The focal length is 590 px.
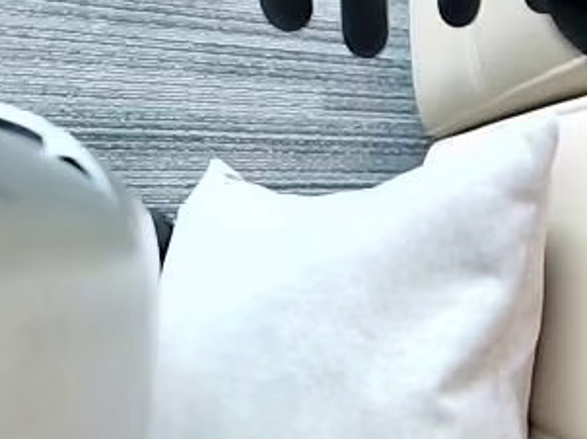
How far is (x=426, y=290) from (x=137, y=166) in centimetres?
38.1

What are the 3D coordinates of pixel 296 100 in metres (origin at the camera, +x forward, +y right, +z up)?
(0.602, 0.003, 0.123)

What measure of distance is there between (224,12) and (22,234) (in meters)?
0.43

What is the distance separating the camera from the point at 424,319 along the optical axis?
0.26 m

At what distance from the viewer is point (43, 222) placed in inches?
9.07

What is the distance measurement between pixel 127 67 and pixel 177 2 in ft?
0.26

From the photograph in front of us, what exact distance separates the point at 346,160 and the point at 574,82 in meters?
0.31

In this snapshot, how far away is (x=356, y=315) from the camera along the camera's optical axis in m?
0.28

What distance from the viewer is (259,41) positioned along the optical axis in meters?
0.60

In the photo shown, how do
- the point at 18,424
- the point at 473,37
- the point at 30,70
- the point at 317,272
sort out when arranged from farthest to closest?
the point at 30,70 → the point at 473,37 → the point at 317,272 → the point at 18,424

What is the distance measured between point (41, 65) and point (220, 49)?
15.1 centimetres

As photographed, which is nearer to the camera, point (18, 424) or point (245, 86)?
point (18, 424)

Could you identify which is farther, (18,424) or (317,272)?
(317,272)

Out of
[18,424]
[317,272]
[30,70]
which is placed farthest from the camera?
[30,70]

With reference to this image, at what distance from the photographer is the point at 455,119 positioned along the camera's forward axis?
0.49 metres

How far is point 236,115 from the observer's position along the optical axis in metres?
0.59

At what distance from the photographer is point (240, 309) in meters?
0.36

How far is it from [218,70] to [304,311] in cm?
34.9

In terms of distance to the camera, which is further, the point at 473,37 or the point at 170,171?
the point at 170,171

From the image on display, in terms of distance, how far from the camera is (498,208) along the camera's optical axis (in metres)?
0.25

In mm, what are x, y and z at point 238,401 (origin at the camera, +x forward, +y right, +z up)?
(360, -28, -99)

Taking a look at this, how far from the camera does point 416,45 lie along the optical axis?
54.6 centimetres

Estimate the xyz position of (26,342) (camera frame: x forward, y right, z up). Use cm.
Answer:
(22.8, -8.6, -3.9)
